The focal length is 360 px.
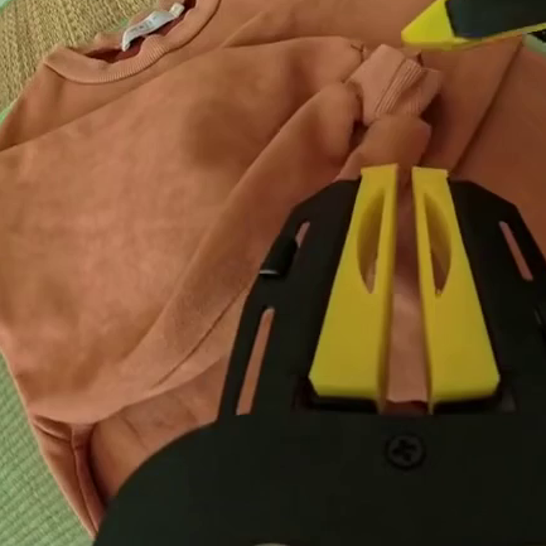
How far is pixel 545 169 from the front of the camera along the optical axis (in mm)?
277

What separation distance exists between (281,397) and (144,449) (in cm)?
33.8

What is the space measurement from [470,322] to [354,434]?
36 millimetres

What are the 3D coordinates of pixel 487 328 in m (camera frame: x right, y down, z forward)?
(0.045, 0.014, 0.068)

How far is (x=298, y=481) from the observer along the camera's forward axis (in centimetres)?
5.5

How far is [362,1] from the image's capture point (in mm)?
362

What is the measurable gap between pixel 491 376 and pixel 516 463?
0.021 meters

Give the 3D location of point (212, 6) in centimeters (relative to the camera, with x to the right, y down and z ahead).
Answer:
(-11.0, -34.1, 40.1)

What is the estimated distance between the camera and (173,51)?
0.392 meters

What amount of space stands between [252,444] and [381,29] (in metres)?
0.453

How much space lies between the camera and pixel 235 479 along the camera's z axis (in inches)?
2.29

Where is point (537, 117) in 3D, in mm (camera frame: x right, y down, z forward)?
(284, -164, 285)

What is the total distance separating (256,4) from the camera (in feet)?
1.295

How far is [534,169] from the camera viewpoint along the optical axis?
0.921 feet

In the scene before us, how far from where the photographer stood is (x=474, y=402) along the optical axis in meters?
0.062

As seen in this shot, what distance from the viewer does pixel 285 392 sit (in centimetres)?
7.3

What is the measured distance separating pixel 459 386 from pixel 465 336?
1.2 cm

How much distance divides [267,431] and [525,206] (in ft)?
1.103
